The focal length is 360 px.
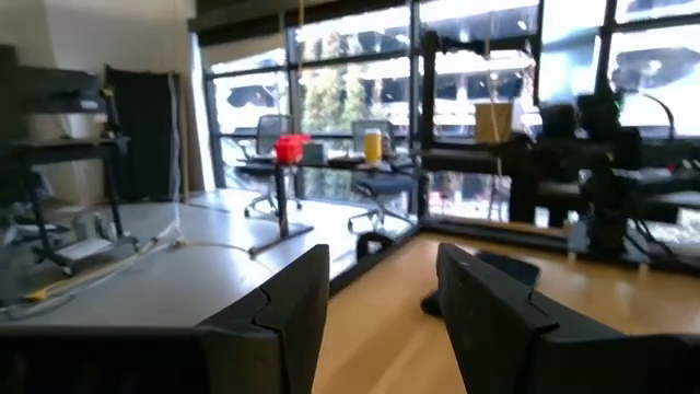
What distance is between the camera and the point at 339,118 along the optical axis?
3450mm

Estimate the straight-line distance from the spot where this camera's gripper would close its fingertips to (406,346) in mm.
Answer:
360

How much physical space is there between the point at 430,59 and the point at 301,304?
1224 mm

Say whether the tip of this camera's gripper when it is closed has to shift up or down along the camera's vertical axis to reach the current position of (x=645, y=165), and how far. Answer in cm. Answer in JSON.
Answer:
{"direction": "up", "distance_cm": 7.7}

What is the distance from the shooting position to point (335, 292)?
0.551m

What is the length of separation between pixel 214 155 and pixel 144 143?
0.758 m

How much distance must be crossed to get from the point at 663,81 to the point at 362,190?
217.5 cm

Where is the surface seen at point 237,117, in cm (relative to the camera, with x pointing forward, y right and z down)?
(402.2, -131.3, -94.0)

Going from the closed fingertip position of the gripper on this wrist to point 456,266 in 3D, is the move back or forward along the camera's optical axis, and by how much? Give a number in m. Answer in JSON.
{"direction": "back", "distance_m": 0.023}

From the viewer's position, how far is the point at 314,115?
3577 millimetres

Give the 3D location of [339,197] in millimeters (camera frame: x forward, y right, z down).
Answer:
(3711, -142, -28)

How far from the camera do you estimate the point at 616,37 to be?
231.7cm

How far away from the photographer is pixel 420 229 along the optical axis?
32.19 inches

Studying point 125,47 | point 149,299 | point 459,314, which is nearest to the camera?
point 459,314

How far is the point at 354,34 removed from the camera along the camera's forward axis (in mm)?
3241

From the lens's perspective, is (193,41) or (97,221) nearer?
(97,221)

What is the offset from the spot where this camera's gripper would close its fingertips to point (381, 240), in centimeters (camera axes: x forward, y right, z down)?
(60.9, 4.6, 6.2)

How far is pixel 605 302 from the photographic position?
20.35 inches

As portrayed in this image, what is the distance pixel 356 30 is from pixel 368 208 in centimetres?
164.4

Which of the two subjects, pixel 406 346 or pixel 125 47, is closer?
pixel 406 346

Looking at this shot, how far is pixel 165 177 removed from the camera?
150.88 inches

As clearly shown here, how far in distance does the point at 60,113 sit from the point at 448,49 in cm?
232.8

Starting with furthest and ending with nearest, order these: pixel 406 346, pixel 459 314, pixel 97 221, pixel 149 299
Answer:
pixel 97 221 > pixel 149 299 > pixel 406 346 > pixel 459 314

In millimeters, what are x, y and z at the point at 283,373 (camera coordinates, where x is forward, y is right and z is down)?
(63, -12, 31)

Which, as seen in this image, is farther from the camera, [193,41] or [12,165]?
[193,41]

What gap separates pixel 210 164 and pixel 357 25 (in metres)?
2.318

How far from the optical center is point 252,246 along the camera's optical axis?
2.687 meters
